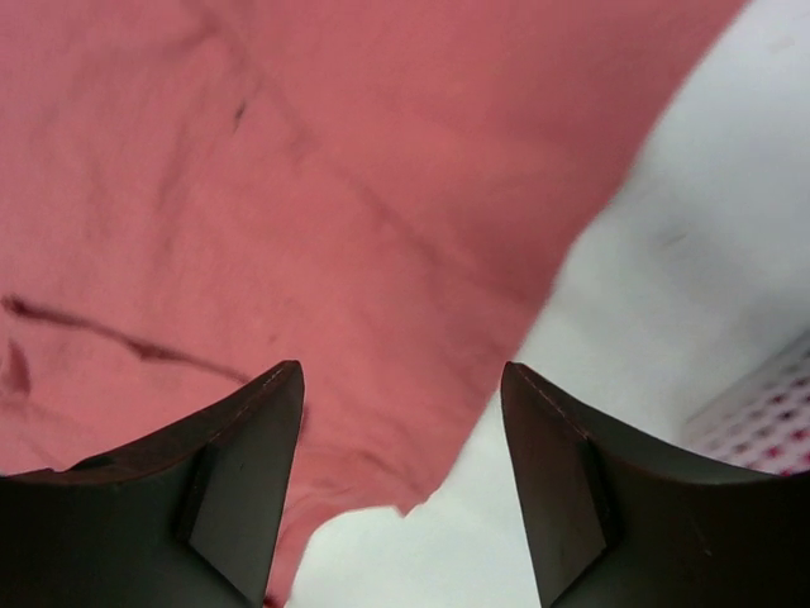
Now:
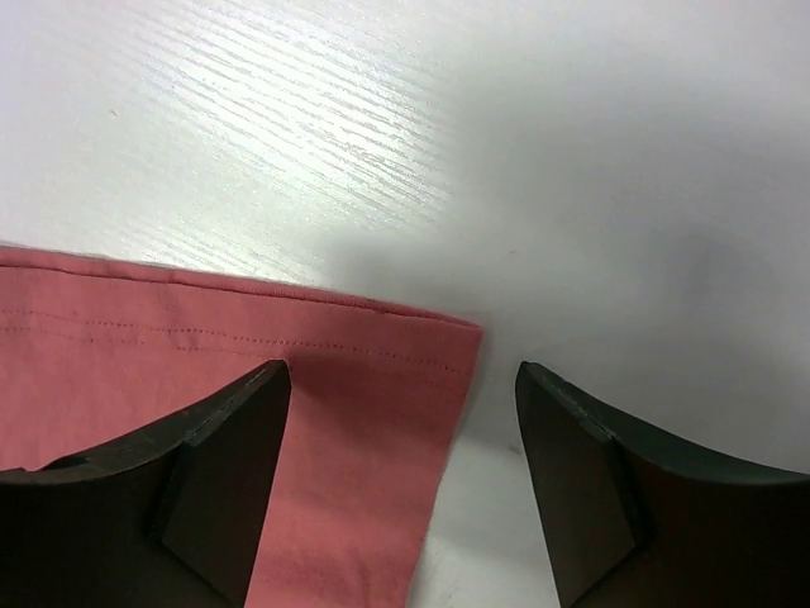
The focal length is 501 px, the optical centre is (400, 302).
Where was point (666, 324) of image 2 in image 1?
out of view
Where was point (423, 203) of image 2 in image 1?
out of view
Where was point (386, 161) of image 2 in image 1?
out of view
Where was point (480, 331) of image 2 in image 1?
out of view
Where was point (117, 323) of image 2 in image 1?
out of view
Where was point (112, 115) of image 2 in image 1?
out of view
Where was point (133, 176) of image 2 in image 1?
out of view
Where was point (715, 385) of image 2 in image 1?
out of view
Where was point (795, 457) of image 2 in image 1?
out of view
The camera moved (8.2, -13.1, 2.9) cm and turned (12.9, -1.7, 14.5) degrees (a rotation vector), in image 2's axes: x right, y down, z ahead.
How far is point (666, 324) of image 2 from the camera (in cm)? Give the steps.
Match in image 1: out of view, so can't triangulate
Estimated depth ~ 14.2 cm
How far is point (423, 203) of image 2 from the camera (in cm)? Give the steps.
Match in image 1: out of view, so can't triangulate
Estimated depth ~ 13.9 cm
